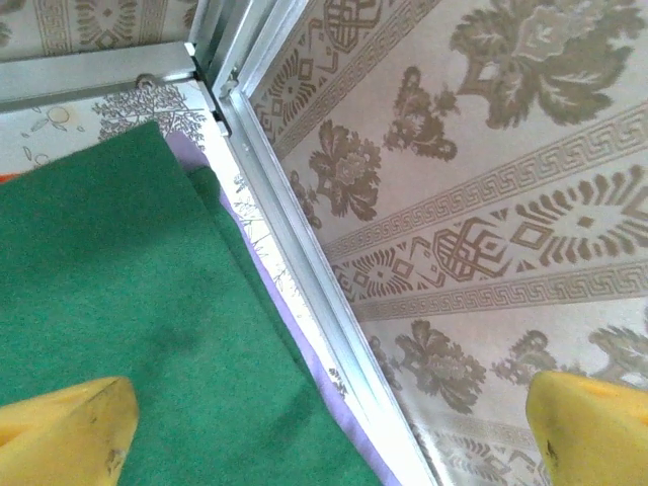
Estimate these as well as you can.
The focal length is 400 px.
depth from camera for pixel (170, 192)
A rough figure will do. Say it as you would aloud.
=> One hundred fifty millimetres.
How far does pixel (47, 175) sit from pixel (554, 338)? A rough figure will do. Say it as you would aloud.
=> Two hundred seventeen millimetres.
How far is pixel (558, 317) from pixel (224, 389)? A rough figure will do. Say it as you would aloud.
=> One hundred forty-six millimetres.
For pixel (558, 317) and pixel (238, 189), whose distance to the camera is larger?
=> Pixel (238, 189).
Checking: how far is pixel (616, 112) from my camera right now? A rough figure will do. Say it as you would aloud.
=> One hundred thirty millimetres.
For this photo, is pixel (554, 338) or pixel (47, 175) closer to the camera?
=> Pixel (47, 175).
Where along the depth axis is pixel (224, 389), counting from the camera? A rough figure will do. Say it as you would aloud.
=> One hundred fifty-two millimetres.
